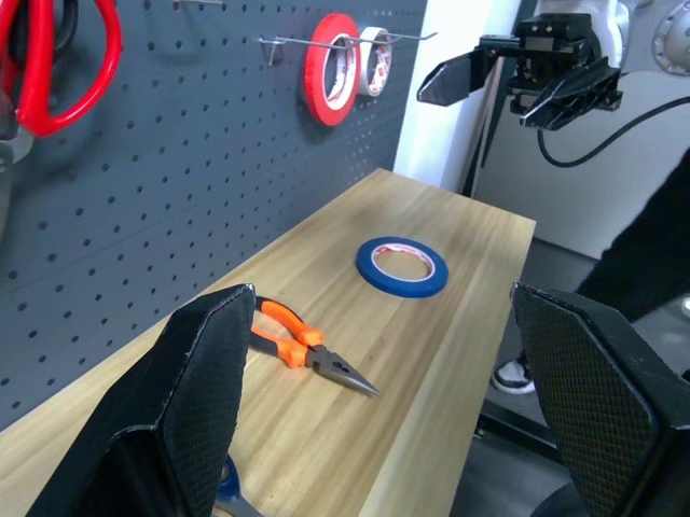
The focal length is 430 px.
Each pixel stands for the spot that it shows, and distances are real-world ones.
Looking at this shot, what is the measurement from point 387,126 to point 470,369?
1.519 ft

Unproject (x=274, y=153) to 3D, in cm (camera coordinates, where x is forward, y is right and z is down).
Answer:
(45.1, -7.4, -11.5)

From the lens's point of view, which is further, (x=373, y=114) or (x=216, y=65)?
(x=373, y=114)

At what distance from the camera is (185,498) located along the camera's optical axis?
6.5cm

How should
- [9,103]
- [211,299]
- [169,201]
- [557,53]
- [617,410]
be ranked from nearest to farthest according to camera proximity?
[617,410] → [211,299] → [9,103] → [557,53] → [169,201]

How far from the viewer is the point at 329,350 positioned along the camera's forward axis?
1.237 feet

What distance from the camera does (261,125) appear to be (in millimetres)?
411

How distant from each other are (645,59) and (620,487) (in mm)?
353

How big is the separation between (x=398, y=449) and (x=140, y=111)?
30.7 cm

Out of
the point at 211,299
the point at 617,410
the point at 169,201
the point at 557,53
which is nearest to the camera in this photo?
the point at 617,410

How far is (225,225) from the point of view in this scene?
1.402 ft

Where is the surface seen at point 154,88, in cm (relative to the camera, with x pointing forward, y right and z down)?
(29.2, -13.2, -12.0)

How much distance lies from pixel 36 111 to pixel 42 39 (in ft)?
0.096

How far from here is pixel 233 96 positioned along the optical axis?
363 mm

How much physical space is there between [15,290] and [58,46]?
0.154 metres

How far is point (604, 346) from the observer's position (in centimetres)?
7.1

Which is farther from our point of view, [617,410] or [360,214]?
[360,214]

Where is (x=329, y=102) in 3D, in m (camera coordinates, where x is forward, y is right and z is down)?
(0.482, -0.017, -0.181)

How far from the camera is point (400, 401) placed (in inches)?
13.95

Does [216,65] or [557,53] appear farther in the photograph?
[216,65]

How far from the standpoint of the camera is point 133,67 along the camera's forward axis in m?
0.269

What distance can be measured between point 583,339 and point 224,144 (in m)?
0.356

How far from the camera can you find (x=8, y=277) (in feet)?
0.835
